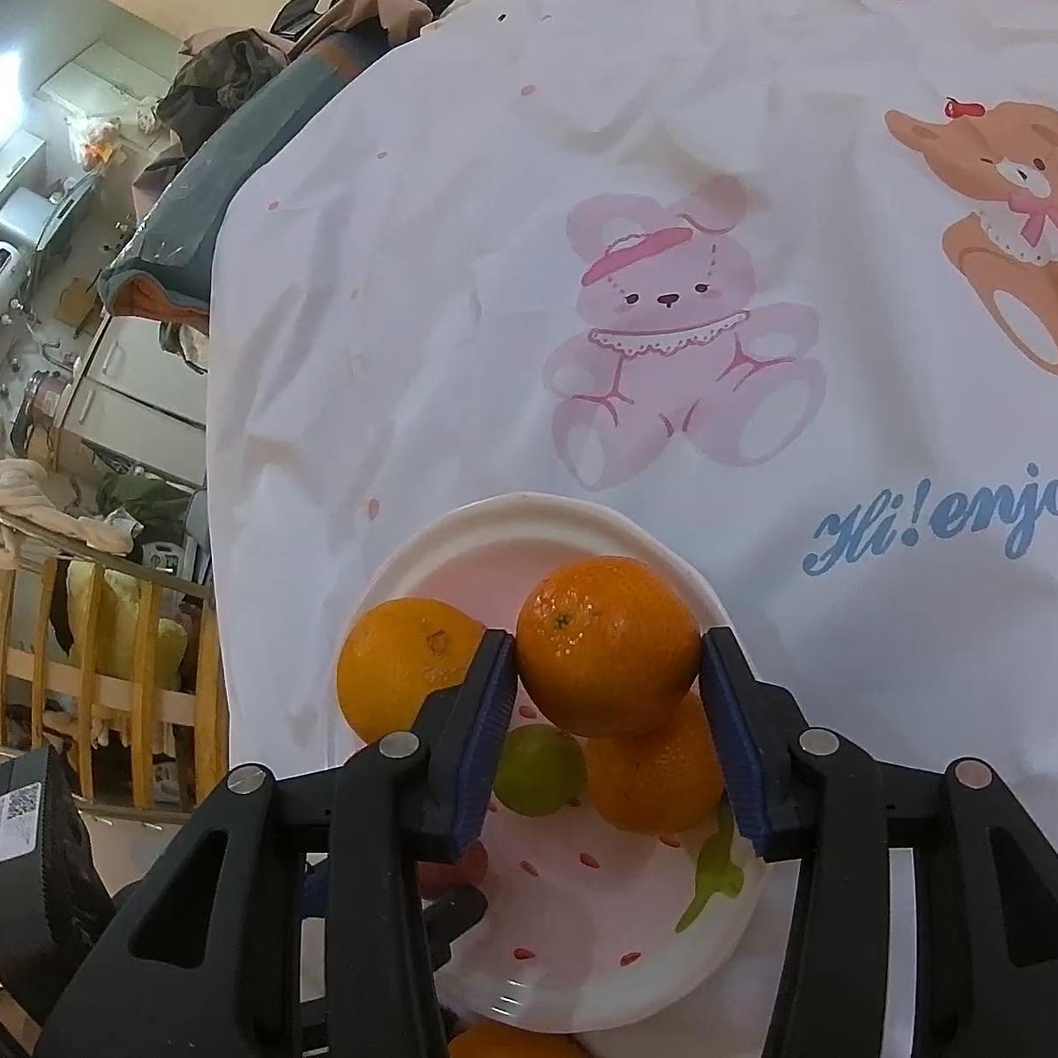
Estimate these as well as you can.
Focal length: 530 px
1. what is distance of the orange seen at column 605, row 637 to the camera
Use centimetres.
10.6 centimetres.
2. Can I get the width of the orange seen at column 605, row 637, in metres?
0.040 metres.
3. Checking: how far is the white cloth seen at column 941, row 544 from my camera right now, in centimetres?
11.2 centimetres.
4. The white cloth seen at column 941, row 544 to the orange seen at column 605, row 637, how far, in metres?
0.085 metres.
